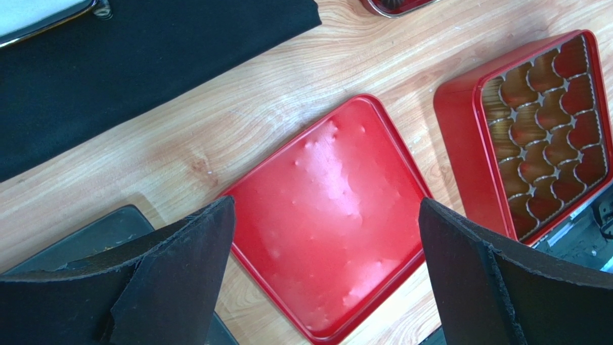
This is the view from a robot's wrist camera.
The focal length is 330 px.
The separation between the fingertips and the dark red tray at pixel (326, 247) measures 6.8 inches.
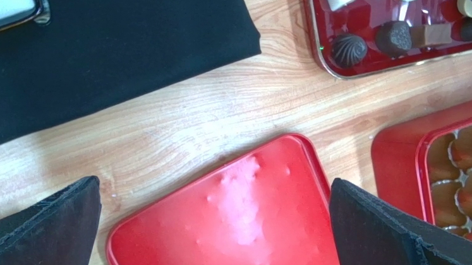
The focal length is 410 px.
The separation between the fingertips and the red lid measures 7.8 inches.
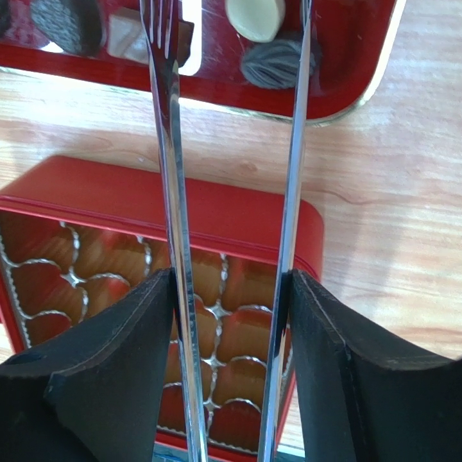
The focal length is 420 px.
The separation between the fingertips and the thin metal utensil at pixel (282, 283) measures 0.8 inches.
